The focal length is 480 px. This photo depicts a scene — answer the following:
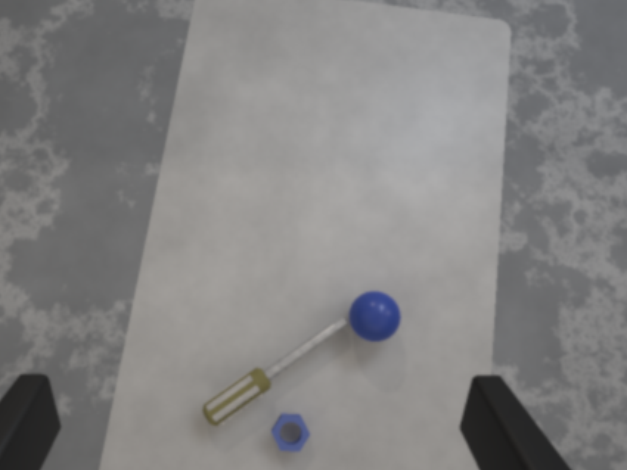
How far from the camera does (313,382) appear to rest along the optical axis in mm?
384

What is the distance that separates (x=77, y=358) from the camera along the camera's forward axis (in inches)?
14.58

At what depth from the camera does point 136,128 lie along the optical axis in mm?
424

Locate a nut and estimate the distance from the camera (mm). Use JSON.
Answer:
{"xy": [295, 444], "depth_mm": 358}

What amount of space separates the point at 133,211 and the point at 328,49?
23.1cm

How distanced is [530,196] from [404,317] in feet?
0.510

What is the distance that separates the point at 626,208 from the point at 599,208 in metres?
0.023

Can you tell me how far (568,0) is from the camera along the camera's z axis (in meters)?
0.497

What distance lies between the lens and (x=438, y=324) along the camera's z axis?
1.332 feet

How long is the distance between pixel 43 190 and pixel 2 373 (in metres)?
0.156

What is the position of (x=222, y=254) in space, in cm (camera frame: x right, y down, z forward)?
(-7.8, 1.7, 40.2)

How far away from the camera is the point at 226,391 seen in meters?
0.360

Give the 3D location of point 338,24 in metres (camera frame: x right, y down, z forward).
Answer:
(0.022, -0.196, 0.467)

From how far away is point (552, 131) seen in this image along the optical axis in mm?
461

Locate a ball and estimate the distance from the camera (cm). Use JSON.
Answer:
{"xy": [375, 316], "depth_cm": 36.3}

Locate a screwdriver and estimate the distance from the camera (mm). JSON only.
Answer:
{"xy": [261, 379], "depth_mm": 361}

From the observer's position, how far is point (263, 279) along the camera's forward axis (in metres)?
0.401
